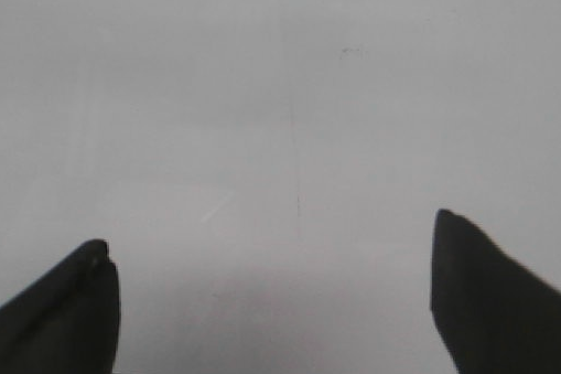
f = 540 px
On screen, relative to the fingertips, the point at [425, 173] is higher.
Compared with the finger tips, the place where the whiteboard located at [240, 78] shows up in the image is higher.
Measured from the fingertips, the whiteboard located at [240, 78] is 7.2 inches away.
